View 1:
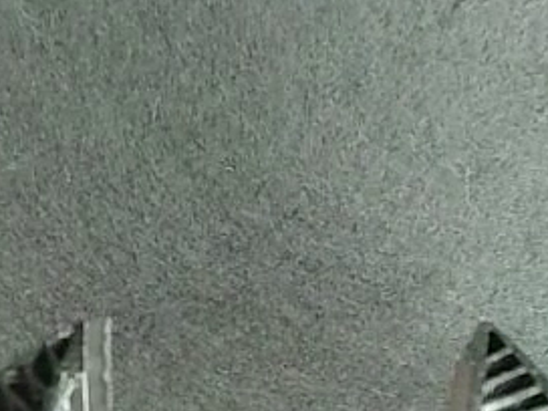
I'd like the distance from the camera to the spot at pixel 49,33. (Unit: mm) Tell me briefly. About 225 mm from the camera.
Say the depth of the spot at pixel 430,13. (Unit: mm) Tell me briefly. That's 230 mm.
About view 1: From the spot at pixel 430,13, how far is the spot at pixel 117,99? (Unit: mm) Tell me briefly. The distance is about 80 mm.
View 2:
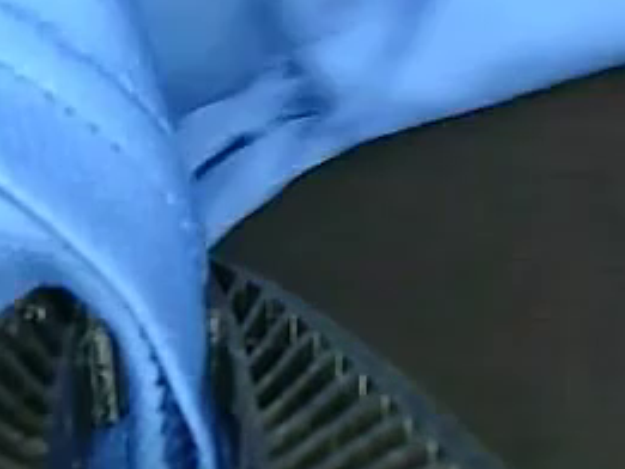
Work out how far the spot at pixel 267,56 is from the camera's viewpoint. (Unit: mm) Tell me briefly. It's about 202 mm away.
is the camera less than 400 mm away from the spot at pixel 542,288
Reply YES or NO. YES
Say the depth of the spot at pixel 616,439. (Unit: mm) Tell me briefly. It's 269 mm away.
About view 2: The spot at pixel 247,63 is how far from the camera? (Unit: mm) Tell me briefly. Looks like 203 mm.
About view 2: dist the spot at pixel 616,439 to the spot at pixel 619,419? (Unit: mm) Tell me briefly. Just about 6 mm.
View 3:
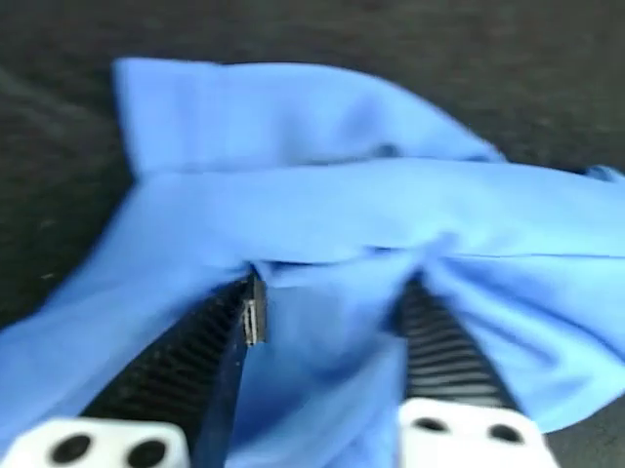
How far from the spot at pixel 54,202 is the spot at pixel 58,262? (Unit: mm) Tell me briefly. About 19 mm.
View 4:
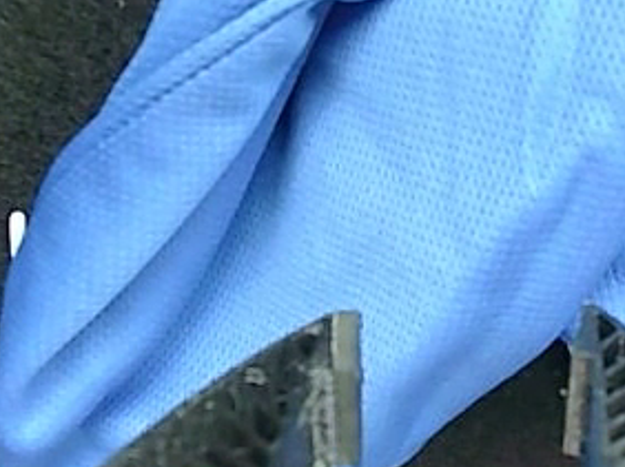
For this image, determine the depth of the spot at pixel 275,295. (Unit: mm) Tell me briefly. Approximately 167 mm.
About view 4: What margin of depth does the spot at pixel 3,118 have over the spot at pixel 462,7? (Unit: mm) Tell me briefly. Depth difference is 68 mm.
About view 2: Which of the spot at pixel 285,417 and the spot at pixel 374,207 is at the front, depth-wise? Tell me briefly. That's the spot at pixel 285,417.
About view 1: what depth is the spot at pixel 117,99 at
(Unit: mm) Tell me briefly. It's roughly 230 mm from the lens.
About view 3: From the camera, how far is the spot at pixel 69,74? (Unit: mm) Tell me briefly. The depth is 104 mm.
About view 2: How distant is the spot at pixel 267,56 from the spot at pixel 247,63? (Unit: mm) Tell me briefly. Around 4 mm, point to point.
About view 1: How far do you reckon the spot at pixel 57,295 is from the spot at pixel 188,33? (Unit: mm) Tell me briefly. Close to 79 mm.
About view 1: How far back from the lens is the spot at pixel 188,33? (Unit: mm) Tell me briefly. I'd estimate 225 mm.
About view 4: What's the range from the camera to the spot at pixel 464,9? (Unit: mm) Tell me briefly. It's about 145 mm away.
